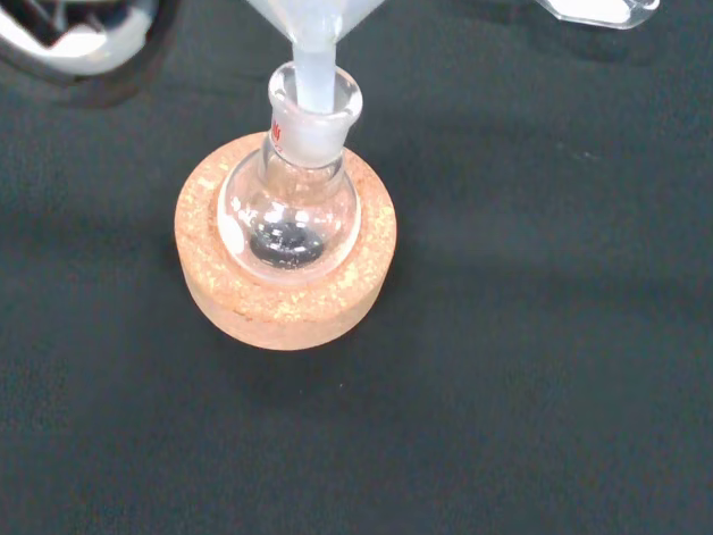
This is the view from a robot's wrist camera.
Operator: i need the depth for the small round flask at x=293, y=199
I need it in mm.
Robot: 218
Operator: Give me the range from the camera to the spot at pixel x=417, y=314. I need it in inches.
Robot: 10.6
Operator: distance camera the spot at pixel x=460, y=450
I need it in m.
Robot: 0.249
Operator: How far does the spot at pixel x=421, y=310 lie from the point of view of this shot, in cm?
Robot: 27.0
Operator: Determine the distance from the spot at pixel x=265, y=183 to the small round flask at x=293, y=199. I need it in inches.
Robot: 0.4
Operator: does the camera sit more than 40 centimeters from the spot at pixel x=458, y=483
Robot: No
